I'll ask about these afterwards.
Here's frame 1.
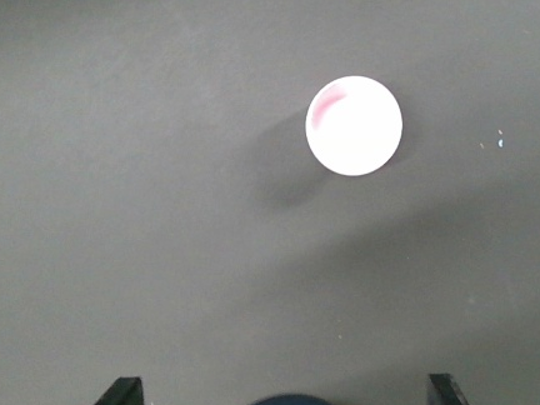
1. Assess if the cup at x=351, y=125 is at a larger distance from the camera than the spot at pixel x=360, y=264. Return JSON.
{"answer": false}
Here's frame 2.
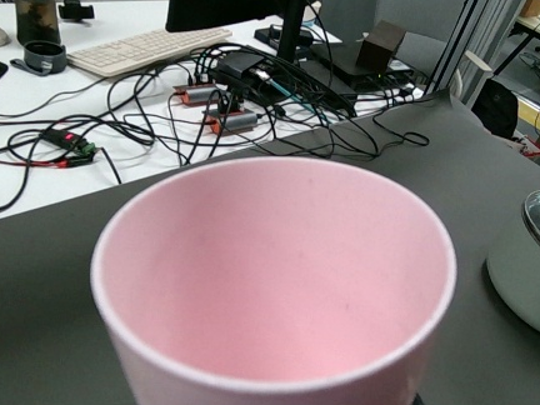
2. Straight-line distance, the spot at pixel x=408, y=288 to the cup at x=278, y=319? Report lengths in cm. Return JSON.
{"answer_cm": 4.7}
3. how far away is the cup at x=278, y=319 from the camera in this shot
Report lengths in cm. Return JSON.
{"answer_cm": 14.5}
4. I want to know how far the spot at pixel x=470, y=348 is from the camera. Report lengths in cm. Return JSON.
{"answer_cm": 65.6}
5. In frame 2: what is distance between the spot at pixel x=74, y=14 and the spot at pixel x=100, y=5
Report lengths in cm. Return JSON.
{"answer_cm": 12.8}
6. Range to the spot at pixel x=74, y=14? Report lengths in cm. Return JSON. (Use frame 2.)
{"answer_cm": 118.5}
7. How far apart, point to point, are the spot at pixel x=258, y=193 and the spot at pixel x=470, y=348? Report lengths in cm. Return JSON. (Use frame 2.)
{"answer_cm": 63.8}
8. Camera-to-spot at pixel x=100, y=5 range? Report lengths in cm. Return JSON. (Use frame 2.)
{"answer_cm": 129.4}
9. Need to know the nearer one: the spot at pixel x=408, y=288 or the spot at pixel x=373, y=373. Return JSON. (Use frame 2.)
{"answer": "spot at pixel x=373, y=373"}
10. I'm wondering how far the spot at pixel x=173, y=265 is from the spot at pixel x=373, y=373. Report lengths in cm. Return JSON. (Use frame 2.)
{"answer_cm": 6.1}
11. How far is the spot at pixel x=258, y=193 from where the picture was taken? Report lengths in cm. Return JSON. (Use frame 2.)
{"answer_cm": 12.7}
